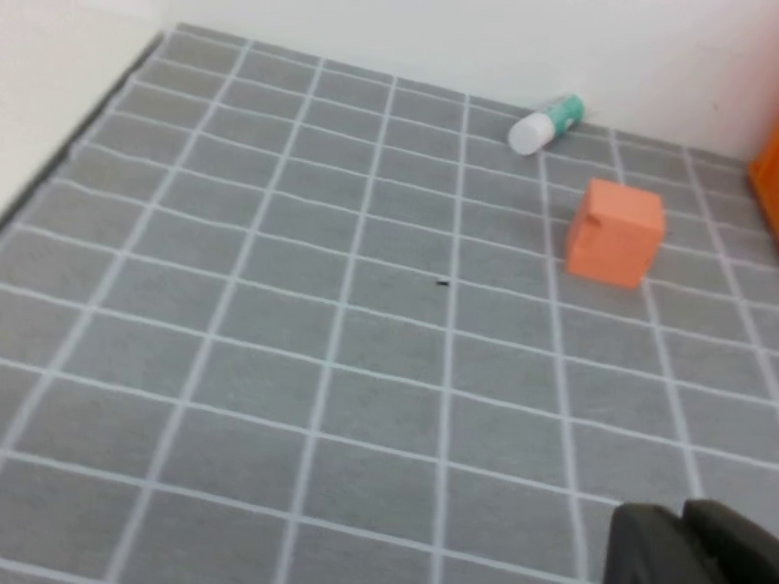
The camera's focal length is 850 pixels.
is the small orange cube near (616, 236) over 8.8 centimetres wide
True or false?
false
